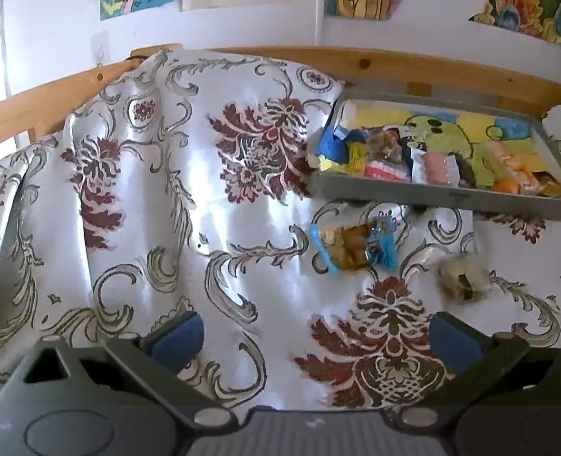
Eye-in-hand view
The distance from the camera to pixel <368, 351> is 28 centimetres.
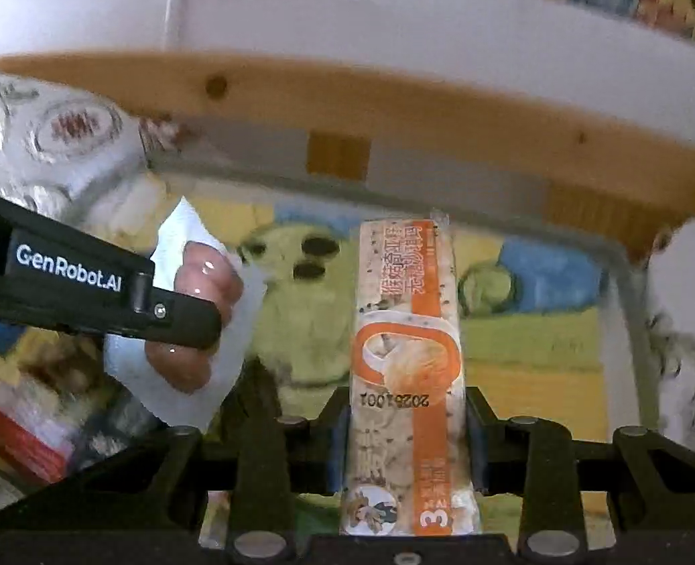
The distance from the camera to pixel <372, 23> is 39 centimetres.
